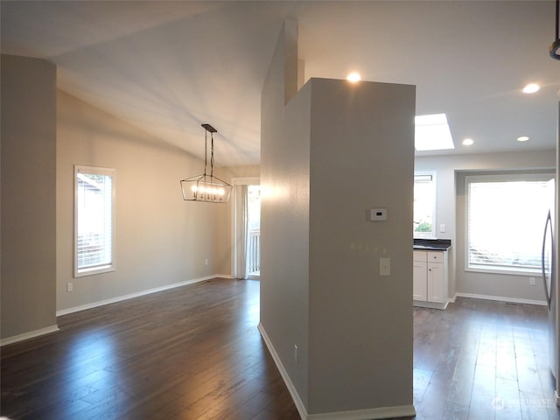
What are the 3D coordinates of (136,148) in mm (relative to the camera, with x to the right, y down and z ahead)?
(-2451, -1051, 6004)

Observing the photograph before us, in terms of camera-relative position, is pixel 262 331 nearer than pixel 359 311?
No

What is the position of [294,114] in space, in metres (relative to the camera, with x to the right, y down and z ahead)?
(0.11, -0.76, 2.79)

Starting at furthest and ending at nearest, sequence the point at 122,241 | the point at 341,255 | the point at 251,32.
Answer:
1. the point at 122,241
2. the point at 251,32
3. the point at 341,255

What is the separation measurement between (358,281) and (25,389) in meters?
2.78

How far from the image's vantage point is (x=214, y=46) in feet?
11.3

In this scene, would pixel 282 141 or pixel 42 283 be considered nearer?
pixel 282 141

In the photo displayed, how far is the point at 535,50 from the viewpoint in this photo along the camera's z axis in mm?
2998

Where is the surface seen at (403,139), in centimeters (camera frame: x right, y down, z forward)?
(89, -50, 253)

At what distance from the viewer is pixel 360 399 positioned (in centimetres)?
244

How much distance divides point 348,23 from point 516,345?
372 cm

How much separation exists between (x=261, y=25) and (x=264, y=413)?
3087mm

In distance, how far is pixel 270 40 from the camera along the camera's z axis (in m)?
3.29

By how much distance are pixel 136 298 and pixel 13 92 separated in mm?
3424

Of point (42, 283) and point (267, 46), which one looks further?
point (42, 283)

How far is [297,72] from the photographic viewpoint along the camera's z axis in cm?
317

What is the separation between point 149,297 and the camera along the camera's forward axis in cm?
590

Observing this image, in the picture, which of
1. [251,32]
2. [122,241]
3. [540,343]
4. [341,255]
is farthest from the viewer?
[122,241]

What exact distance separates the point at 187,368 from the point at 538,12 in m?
4.03

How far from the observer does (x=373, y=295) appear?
8.16 feet

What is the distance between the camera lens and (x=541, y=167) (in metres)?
5.32

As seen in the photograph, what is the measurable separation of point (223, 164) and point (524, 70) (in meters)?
5.67

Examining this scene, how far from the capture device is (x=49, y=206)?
13.7 ft
